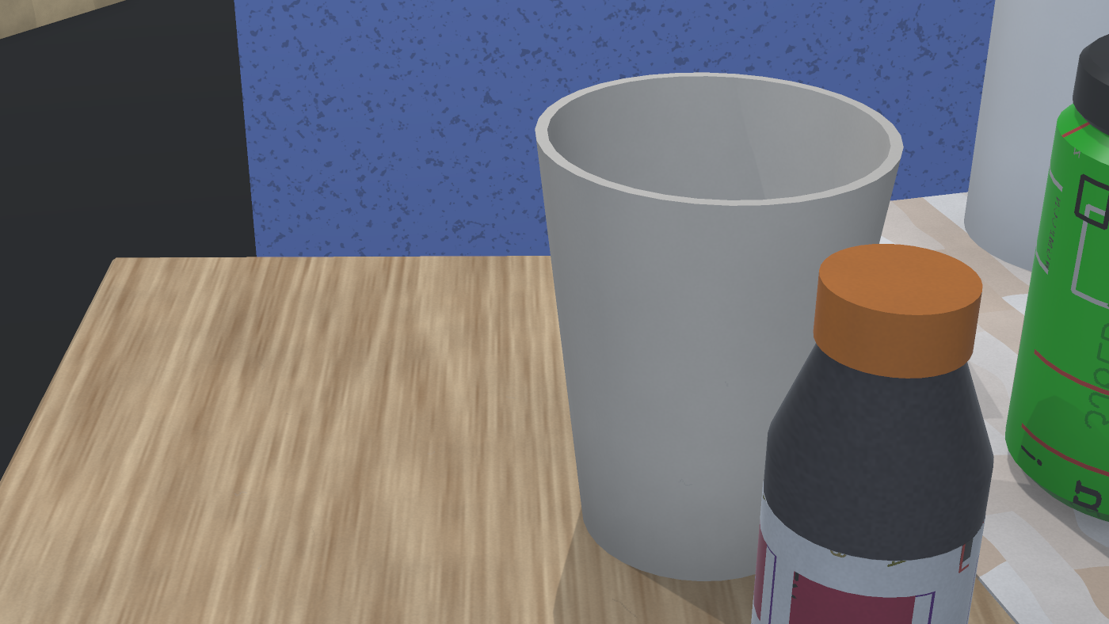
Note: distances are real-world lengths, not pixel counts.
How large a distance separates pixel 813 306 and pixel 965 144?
622mm

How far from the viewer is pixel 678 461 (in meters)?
0.38

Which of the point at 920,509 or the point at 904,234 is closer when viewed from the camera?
the point at 920,509

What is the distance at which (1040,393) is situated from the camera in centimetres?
42.7

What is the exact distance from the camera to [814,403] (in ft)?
0.97

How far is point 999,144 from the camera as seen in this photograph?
0.56 meters

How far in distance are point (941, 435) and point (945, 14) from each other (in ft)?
2.20

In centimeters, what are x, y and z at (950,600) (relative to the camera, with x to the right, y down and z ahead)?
(7.7, 5.6, 30.5)

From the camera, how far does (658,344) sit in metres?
0.37

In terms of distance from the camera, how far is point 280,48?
2.980 feet

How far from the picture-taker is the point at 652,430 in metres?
0.38

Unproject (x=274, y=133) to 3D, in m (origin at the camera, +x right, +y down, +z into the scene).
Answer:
(-0.167, -0.106, 0.932)

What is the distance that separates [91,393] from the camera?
0.49 metres

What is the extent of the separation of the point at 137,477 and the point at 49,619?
0.06 metres

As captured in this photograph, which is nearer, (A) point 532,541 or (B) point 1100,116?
(B) point 1100,116

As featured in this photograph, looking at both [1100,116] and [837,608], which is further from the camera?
[1100,116]

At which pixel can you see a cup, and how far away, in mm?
[695, 291], 355 mm

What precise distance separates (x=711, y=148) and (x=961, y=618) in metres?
0.16
